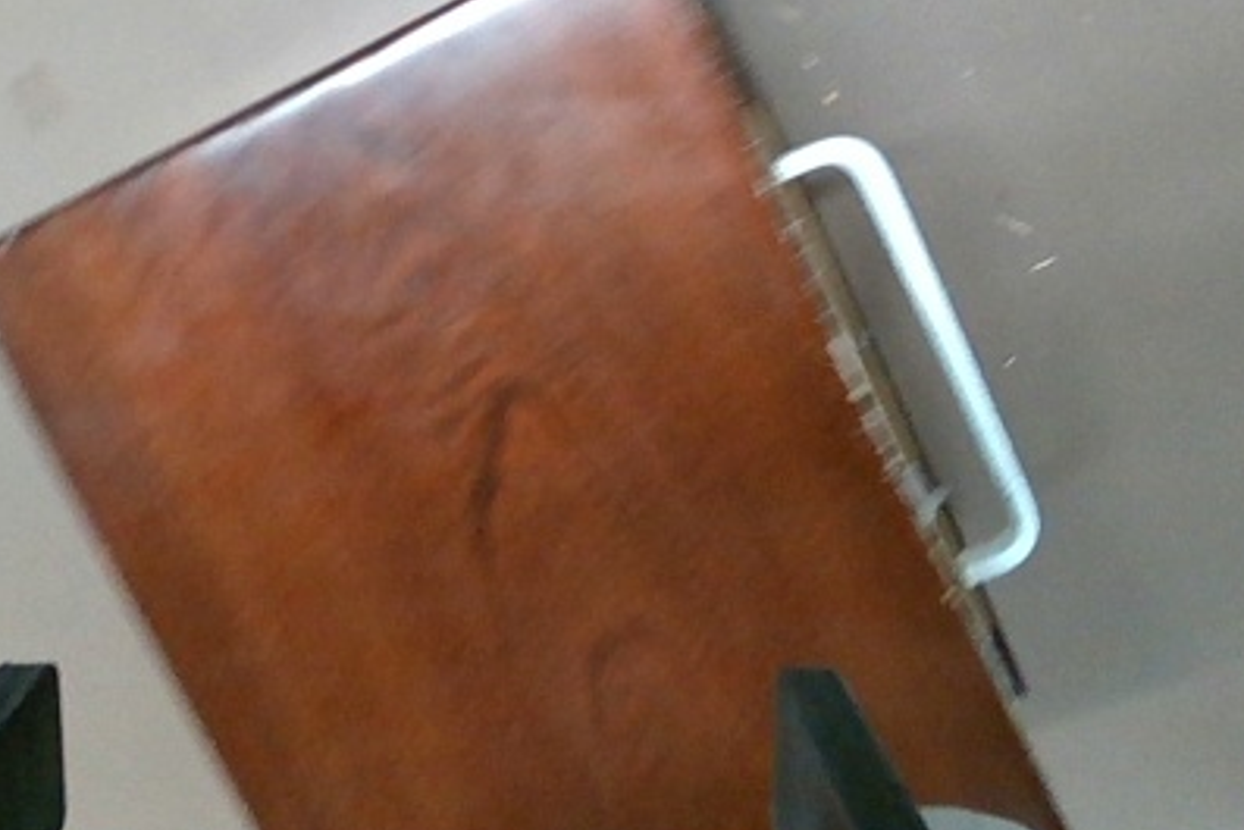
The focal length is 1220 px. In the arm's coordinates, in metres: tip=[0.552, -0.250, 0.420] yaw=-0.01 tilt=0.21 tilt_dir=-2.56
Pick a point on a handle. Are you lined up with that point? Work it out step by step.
Handle: at (847, 155)
Spot straight below the gripper: (588, 298)
Gap right in the image ≈ 0.082 m
Gap up in the image ≈ 0.036 m
Image right, in the arm's axes = (cos(yaw), sin(yaw)) = (cos(-0.01), sin(-0.01)) = (1.000, -0.010)
Image up, in the arm's axes = (-sin(yaw), cos(yaw)) = (0.010, 1.000)
Move = gap right * image right + gap up * image up = 0.082 * (1.000, -0.010) + 0.036 * (0.010, 1.000) = (0.082, 0.035) m
Target = tip + move = (0.552, -0.250) + (0.082, 0.035) = (0.634, -0.215) m
Length of the move = sqrt(0.082^2 + 0.035^2) = 0.089 m
Lined up (within 0.02 m)? 0.089 >= 0.02, so no
